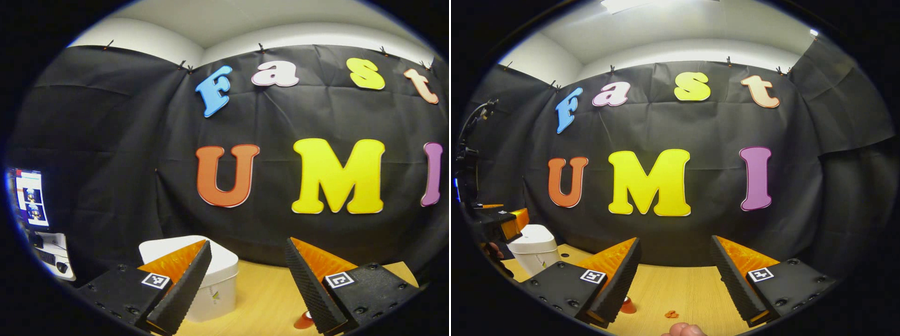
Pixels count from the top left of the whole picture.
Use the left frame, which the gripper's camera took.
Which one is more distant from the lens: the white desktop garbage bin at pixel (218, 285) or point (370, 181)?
Point (370, 181), by depth.

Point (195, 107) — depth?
It's 84.4 cm away.

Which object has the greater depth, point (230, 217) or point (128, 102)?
Point (128, 102) is more distant.

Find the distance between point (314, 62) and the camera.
Estimated at 49.3 cm.

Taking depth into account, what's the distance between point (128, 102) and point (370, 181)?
roughly 119.7 cm

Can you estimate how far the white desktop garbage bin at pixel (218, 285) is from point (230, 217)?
It's about 38.8 cm.

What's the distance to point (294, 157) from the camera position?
It's about 52.0 cm away.

